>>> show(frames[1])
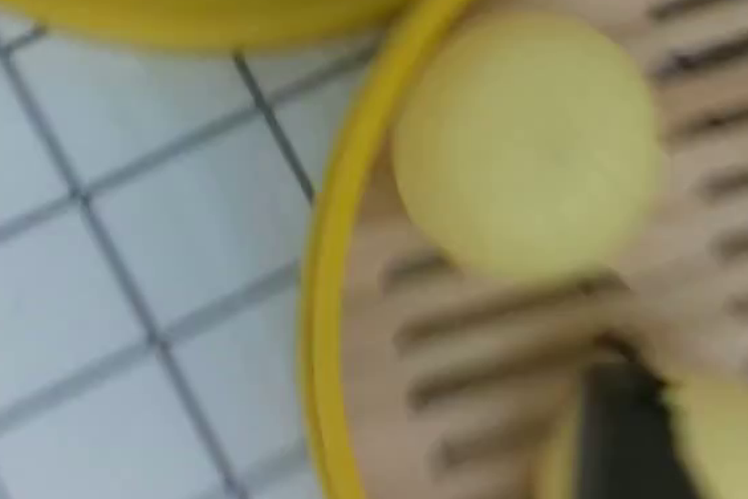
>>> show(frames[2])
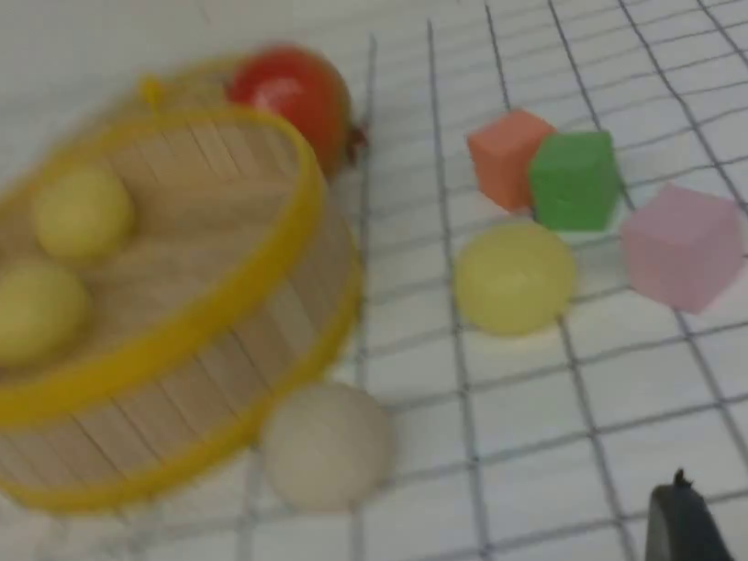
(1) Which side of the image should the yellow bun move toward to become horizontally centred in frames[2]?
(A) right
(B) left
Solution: (A)
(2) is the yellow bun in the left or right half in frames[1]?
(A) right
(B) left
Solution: (A)
